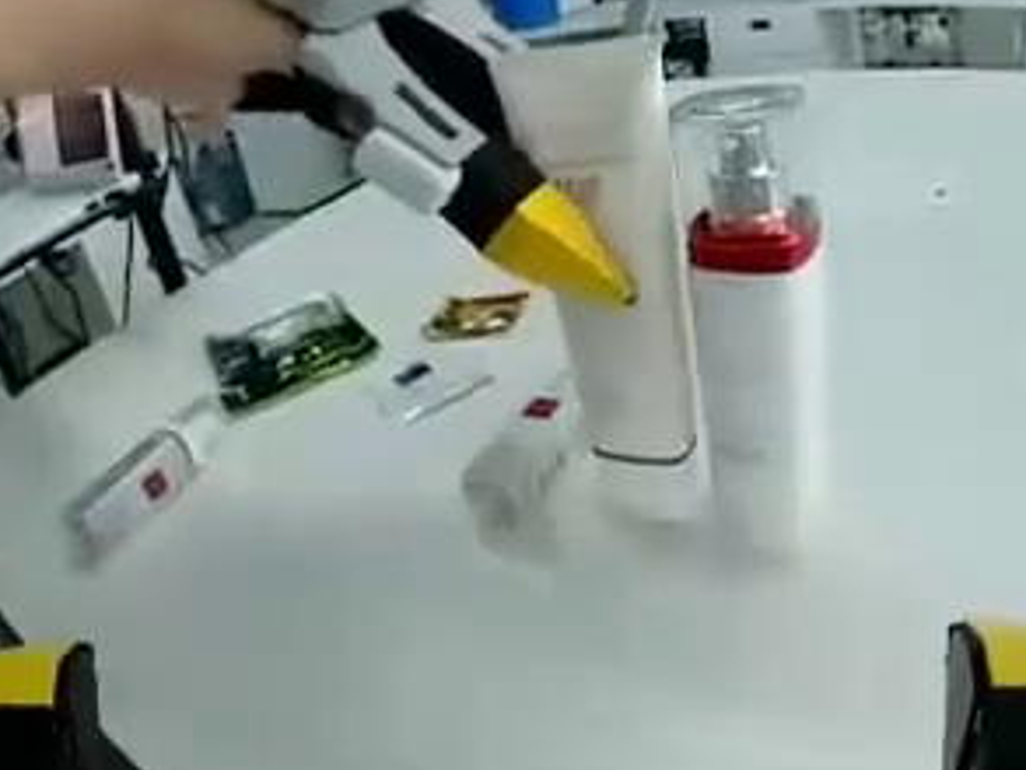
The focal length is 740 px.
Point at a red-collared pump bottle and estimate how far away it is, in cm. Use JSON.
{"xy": [758, 232], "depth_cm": 20.9}
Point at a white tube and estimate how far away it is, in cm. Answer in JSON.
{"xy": [586, 110], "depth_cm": 23.2}
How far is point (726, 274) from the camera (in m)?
0.215
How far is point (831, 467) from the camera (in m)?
0.295
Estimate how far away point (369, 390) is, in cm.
45.4
